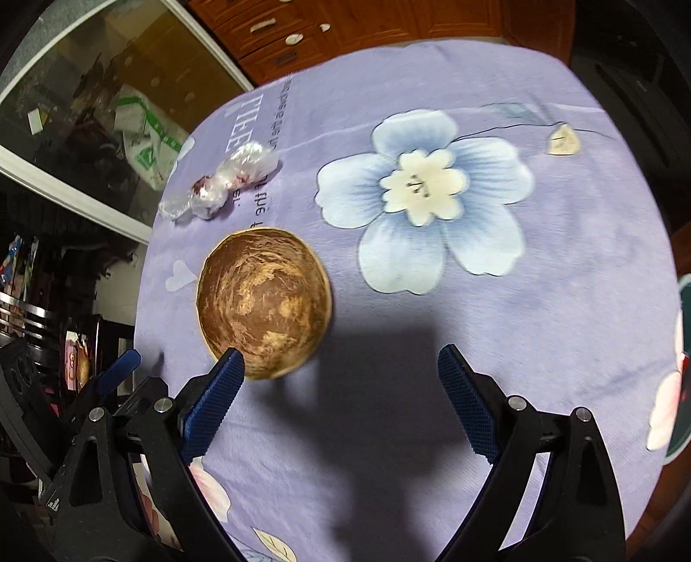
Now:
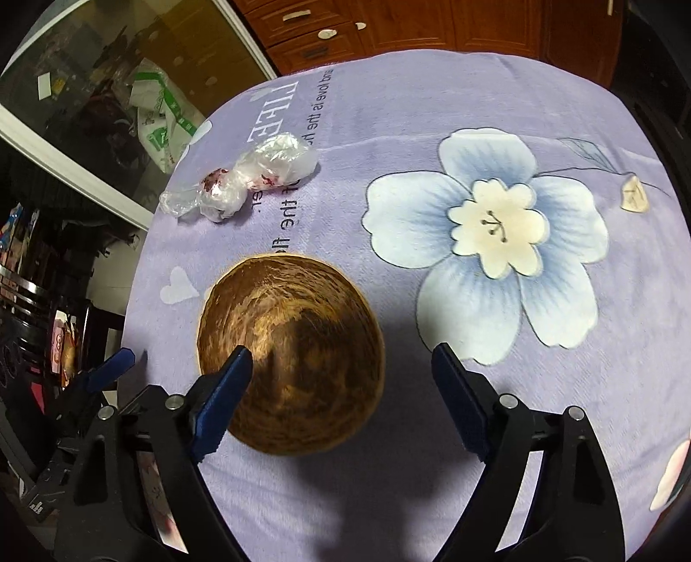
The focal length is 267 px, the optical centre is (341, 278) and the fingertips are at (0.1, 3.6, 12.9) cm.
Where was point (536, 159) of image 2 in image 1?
[458, 126]
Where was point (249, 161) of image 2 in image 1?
[226, 167]
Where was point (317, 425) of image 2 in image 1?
[290, 357]
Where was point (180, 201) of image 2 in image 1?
[176, 206]
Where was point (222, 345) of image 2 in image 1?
[216, 305]
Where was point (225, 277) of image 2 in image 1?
[214, 251]
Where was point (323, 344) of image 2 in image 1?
[291, 296]
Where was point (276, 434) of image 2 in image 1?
[259, 367]
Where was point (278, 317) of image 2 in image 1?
[257, 279]
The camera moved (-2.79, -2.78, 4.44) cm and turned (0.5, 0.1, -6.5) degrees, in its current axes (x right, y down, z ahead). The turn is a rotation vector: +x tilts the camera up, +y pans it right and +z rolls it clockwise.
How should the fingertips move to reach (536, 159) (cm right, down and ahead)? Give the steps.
In image 1: (458, 126)
Lens distortion: too large to triangulate
Estimated depth ≈ 13.8 cm
Right of the camera ≈ 14.0 cm
Down from the camera ≈ -8.6 cm
From the fingertips = (right, down, depth) - fingertips = (14.0, -8.6, 13.8) - (0.1, 3.6, 12.9) = (13.9, -12.2, 0.9) cm
Would the fingertips close on that exact spot? no
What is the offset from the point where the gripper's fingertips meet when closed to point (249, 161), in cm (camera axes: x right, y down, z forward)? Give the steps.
In image 1: (226, 167)
Lens distortion: too large to triangulate
Estimated depth ≈ 17.1 cm
Right of the camera ≈ -6.6 cm
Down from the camera ≈ -8.4 cm
From the fingertips = (right, down, depth) - fingertips = (-6.6, -8.4, 17.1) - (0.1, 3.6, 12.9) = (-6.7, -12.0, 4.2) cm
Would the fingertips close on that exact spot? no
